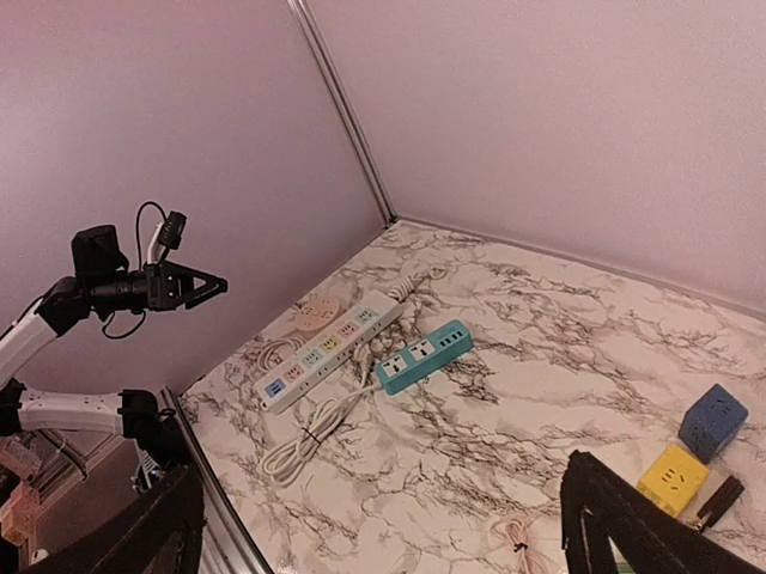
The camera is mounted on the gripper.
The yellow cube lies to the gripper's right.
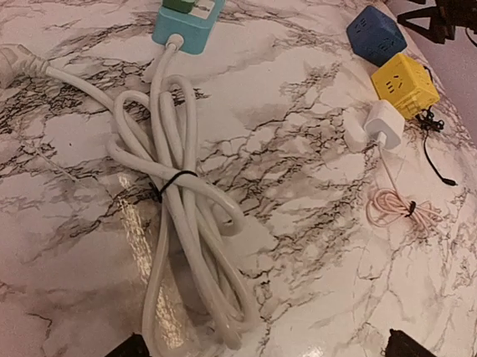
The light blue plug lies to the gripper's left.
